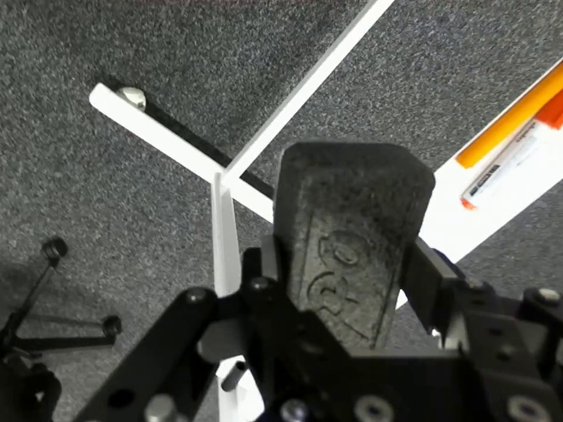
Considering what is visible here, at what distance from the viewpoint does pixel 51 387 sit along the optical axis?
108.9 centimetres

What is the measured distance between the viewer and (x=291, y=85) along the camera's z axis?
1.106 meters

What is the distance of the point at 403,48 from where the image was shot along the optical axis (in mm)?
1110

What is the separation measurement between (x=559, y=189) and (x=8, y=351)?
6.293ft

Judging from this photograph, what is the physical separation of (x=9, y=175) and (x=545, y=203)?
1.776m

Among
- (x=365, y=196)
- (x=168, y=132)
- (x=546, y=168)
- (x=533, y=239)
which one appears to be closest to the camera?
(x=365, y=196)

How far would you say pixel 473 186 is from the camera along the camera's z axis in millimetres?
394

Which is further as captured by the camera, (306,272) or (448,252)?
(448,252)

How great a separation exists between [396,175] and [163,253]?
4.181 feet

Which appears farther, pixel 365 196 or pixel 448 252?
pixel 448 252

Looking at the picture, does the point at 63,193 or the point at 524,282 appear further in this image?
the point at 524,282

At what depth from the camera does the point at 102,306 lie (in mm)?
1407

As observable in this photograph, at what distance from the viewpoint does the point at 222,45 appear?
1020mm

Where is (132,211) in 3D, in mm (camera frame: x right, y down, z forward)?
(-464, 1, 1224)

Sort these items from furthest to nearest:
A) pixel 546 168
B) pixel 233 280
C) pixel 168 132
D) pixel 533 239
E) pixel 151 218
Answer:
1. pixel 533 239
2. pixel 151 218
3. pixel 168 132
4. pixel 233 280
5. pixel 546 168

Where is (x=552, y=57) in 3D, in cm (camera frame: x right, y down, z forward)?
(78.2, -44.5, 120.5)

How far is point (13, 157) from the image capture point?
3.511 feet

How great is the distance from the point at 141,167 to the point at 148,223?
195 mm

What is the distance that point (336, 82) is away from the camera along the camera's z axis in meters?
1.125

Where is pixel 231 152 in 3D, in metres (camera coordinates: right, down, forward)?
(-0.149, -0.175, 1.180)

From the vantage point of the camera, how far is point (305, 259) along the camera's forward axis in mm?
149

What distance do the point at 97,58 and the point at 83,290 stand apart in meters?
0.789

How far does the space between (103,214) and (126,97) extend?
40.1 cm
